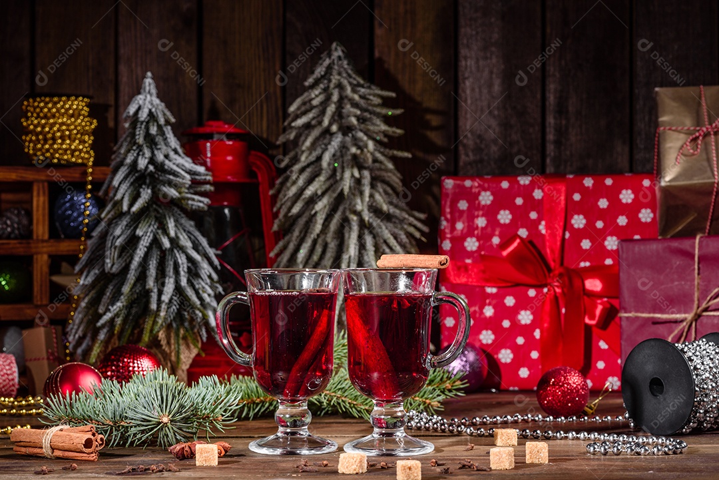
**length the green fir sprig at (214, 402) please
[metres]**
0.340 m.

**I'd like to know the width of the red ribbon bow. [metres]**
0.159 m.

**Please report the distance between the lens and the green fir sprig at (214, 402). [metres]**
0.970 m.

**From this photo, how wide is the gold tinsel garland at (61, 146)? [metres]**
0.065 m.

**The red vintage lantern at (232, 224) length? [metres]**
0.253 m.

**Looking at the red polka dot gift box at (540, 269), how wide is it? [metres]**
0.211 m.

